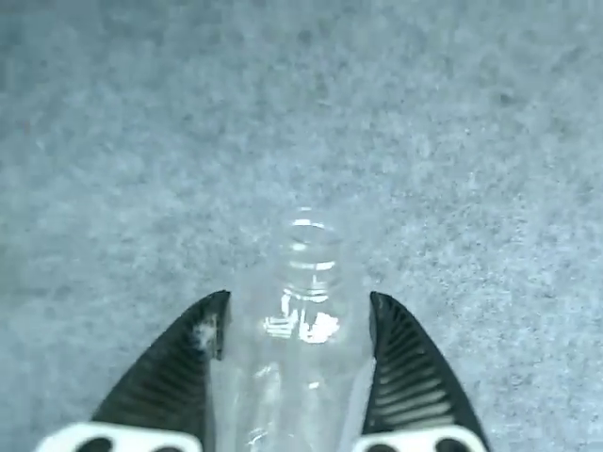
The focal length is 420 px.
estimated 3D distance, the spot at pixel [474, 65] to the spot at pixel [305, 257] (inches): 4.2
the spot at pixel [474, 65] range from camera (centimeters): 17.3
